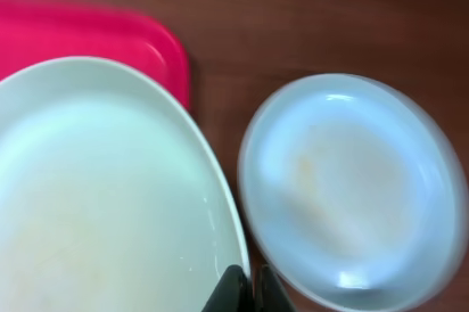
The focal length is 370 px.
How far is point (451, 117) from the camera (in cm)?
35.7
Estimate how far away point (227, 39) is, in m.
0.332
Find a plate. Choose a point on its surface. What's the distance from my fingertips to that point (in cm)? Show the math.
Where the fingertips would meet: at (248, 282), depth ≈ 9.5 cm
Plate: at (355, 189), depth ≈ 30.0 cm
Forward = object depth − fingertip depth = 30.0 − 9.5 = 20.5 cm
Right of the fingertips ≈ 8.6 cm
Down from the fingertips ≈ 0.0 cm
Total distance = √(forward² + right² + down²) = √(20.5² + 8.6² + 0.0²) = 22.2 cm
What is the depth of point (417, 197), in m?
0.312
